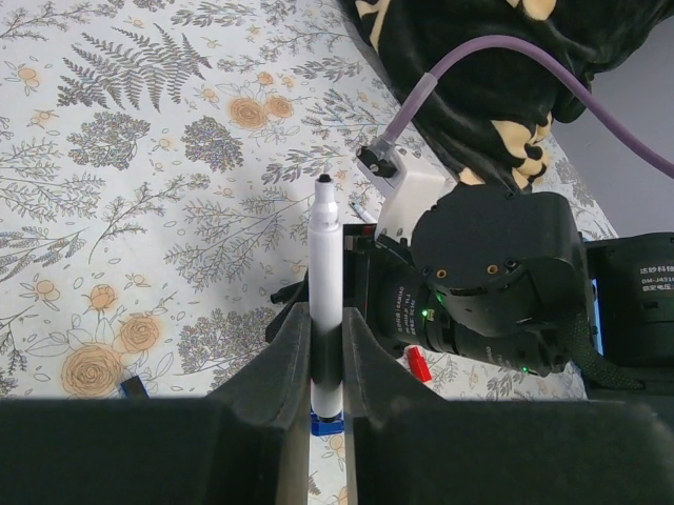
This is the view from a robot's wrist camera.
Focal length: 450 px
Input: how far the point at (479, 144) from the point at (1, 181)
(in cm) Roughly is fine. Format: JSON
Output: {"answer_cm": 51}
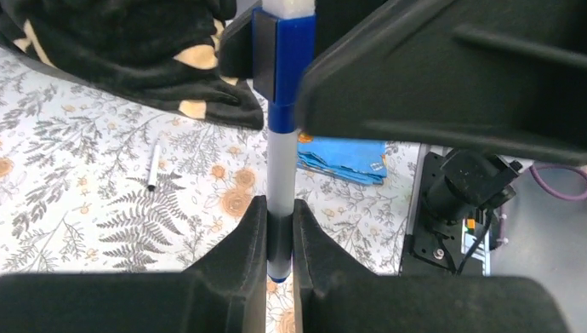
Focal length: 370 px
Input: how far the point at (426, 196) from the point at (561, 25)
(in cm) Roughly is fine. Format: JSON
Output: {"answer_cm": 49}
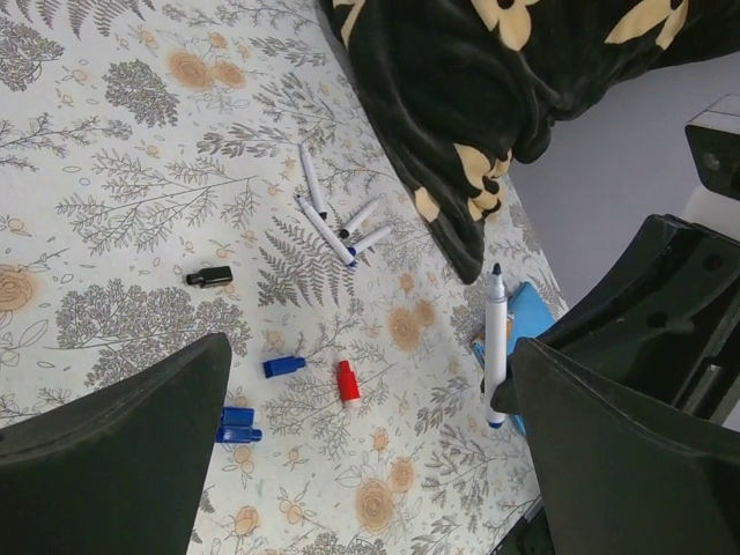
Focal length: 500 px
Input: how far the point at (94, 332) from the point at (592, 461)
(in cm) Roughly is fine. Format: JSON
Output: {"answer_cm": 32}
